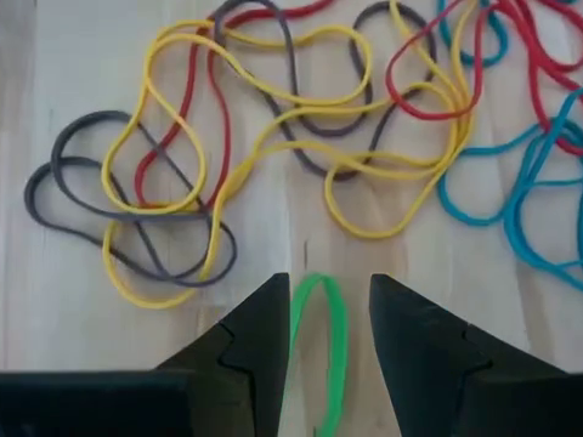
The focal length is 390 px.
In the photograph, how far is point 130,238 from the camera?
13.0 centimetres

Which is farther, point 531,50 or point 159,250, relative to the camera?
point 531,50

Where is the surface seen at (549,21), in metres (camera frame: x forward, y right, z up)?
(0.174, 0.116, 0.089)

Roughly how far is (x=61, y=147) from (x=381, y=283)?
0.11m

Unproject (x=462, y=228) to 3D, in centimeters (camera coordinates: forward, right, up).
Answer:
(14.9, 6.5, -0.4)

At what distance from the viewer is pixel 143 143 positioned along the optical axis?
0.14 m

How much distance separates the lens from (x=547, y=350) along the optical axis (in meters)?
0.14

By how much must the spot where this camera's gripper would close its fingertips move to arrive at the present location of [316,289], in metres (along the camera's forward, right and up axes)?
(0.027, -0.003, -0.005)

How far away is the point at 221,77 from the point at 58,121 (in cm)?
5.9

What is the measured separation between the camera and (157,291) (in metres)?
0.13

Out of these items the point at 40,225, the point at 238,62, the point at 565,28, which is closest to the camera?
the point at 40,225

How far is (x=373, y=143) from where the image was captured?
0.491 ft

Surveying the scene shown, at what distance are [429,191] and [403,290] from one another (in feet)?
0.21

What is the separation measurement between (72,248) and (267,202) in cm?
6.6

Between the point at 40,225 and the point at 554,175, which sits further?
the point at 554,175

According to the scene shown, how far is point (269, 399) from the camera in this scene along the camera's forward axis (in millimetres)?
69

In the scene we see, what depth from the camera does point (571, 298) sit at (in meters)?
0.15

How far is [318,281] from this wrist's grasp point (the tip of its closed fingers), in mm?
28

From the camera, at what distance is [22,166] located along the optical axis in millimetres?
131

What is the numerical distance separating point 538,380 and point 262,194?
0.352 ft

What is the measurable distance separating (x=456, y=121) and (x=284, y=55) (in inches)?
2.83

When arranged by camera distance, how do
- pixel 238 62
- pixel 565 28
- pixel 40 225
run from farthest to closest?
pixel 565 28, pixel 238 62, pixel 40 225

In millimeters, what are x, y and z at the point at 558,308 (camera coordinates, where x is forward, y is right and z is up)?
(148, 102, -35)

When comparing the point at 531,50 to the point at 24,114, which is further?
the point at 531,50

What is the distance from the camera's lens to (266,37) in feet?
0.50

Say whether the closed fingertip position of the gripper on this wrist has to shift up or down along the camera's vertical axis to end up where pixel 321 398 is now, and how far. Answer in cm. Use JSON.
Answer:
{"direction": "down", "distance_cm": 4.0}

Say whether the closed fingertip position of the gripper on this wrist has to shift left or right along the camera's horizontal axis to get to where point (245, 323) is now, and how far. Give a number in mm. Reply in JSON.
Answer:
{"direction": "left", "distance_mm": 20}
